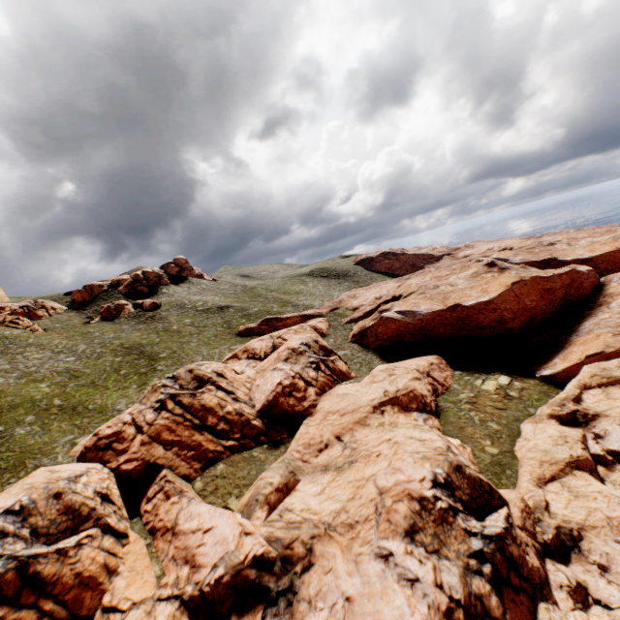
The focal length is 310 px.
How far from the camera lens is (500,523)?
1945cm

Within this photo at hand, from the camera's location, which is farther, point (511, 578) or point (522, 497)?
point (522, 497)

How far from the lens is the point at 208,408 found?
32906mm

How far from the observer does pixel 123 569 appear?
21.7 meters

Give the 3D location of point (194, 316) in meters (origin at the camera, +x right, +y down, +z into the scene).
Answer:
(-25.25, 1.37, 67.62)

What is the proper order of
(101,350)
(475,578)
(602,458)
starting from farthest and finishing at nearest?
(101,350) → (602,458) → (475,578)

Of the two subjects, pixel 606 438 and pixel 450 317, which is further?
pixel 450 317

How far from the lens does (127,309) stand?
69.1 meters

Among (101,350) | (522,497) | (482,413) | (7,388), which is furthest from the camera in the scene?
(101,350)

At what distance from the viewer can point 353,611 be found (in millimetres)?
16578

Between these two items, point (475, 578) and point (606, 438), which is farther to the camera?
point (606, 438)

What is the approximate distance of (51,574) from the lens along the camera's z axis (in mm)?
18844

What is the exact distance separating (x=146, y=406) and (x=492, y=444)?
3503cm

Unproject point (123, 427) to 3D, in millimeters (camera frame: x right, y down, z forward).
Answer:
(-18263, 11527, 30359)

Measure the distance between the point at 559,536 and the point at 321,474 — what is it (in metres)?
16.8

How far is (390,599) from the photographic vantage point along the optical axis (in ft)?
51.2

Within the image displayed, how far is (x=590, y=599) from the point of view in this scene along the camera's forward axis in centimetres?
1803

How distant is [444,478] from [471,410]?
17601mm

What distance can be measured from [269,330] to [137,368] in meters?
23.1

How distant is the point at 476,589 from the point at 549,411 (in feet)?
71.8

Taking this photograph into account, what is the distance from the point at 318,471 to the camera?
27.8m

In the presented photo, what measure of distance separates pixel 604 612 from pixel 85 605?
3053 cm

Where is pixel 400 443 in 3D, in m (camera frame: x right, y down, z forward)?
(6.97, 10.25, 23.86)
